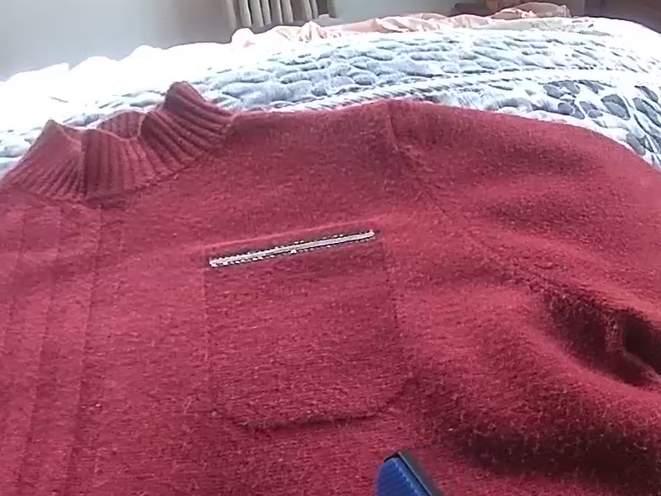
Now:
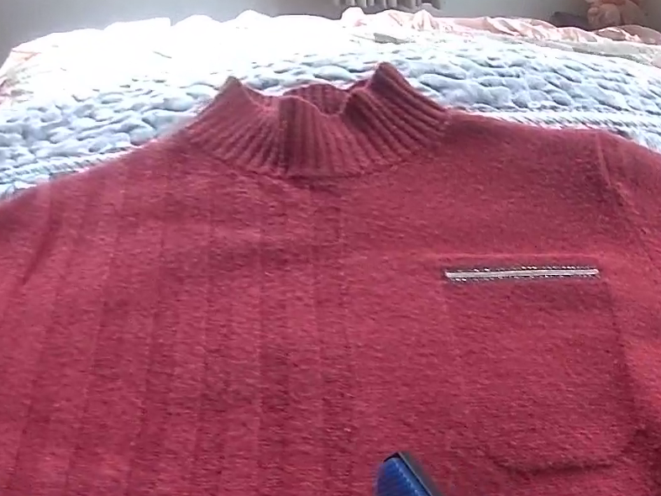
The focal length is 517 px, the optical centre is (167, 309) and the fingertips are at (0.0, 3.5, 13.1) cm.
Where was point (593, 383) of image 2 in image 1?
[356, 339]
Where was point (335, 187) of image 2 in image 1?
[123, 202]
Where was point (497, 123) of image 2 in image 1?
[285, 115]
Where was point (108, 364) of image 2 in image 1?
out of view
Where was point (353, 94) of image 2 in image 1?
[147, 116]
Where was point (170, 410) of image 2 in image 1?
out of view
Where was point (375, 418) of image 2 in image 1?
[122, 393]
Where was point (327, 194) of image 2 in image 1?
[115, 210]
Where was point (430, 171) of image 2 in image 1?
[209, 173]
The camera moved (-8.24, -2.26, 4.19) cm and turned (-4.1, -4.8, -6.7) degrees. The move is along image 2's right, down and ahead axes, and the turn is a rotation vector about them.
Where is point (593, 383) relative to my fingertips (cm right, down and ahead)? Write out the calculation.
In image 1: (356, 339)
Lens distortion: too large to triangulate
Depth ≈ 15.9 cm
Right of the camera ≈ 17.7 cm
Down from the camera ≈ 3.1 cm
Offset = (right, down, depth) − fingertips = (17.7, 3.1, 15.9) − (0.0, 3.5, 13.1) = (17.7, -0.4, 2.8) cm
If I closed now, would that point be between the fingertips? no
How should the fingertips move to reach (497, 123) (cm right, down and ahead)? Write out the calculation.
In image 1: (285, 115)
Lens distortion: too large to triangulate
Depth ≈ 24.3 cm
Right of the camera ≈ 19.3 cm
Down from the camera ≈ -10.9 cm
Offset = (right, down, depth) − fingertips = (19.3, -10.9, 24.3) − (0.0, 3.5, 13.1) = (19.3, -14.4, 11.2) cm
If I closed now, would that point be between the fingertips? no
